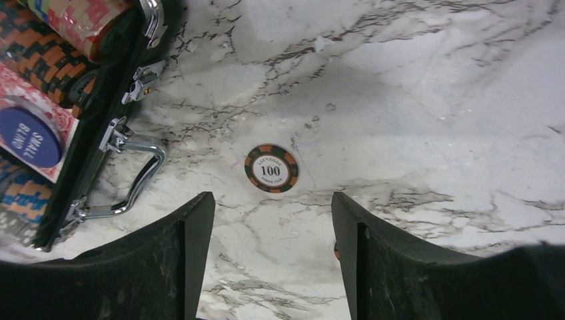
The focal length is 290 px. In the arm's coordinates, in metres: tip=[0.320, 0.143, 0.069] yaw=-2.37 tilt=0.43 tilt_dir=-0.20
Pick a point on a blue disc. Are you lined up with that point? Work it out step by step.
Blue disc: pixel (30, 138)
Where the gripper would land: (297, 148)
Gap right in the image ≈ -0.185 m
Gap up in the image ≈ 0.006 m
Image right, in the arm's axes = (cos(yaw), sin(yaw)) = (cos(-2.37), sin(-2.37)) = (-0.717, -0.697)
Image up, in the arm's axes = (-sin(yaw), cos(yaw)) = (0.697, -0.717)
Move = gap right × image right + gap up × image up = -0.185 × (-0.717, -0.697) + 0.006 × (0.697, -0.717) = (0.137, 0.125) m
Goal = tip + move = (0.320, 0.143) + (0.137, 0.125) = (0.457, 0.268) m
Distance to move = √(0.137² + 0.125²) = 0.185 m
Lined up (within 0.02 m)? 0.185 ≥ 0.02, so no
